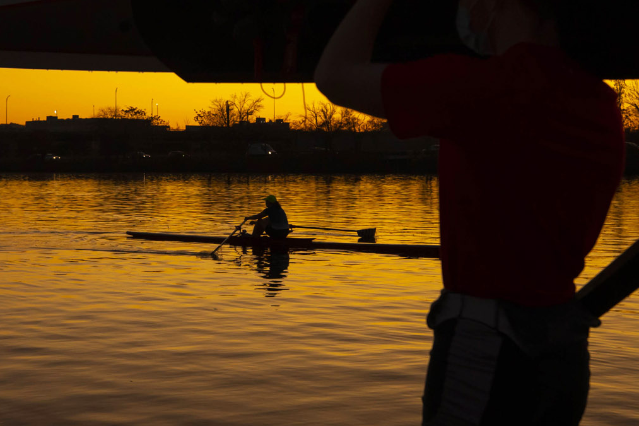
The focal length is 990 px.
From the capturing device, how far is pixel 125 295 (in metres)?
17.3

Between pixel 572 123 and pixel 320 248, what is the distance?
2066cm

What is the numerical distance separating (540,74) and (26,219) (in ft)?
127

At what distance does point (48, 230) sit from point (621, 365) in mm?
24584

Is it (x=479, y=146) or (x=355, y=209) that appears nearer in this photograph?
(x=479, y=146)

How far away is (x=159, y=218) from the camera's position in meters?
39.8

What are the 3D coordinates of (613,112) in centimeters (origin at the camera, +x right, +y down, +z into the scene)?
(64, -22, 224)

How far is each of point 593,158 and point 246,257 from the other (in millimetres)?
21495

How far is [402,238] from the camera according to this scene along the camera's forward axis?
2931cm

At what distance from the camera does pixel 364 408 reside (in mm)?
9265

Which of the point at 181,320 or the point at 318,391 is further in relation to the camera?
the point at 181,320

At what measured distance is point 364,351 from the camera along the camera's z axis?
1221cm

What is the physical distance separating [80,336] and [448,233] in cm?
1168

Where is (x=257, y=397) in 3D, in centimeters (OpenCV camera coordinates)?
(-61, 178, 969)

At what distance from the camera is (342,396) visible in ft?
32.0

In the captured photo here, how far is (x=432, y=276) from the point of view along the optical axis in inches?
809

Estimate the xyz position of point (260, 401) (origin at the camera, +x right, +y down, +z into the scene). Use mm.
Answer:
(-572, 1786, 9541)

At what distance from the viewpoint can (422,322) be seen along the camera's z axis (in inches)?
618

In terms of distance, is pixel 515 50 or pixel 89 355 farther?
pixel 89 355

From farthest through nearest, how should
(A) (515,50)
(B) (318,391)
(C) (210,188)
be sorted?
(C) (210,188), (B) (318,391), (A) (515,50)

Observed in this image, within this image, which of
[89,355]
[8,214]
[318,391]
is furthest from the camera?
[8,214]

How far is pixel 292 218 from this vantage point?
38.2 metres

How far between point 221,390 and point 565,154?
825cm
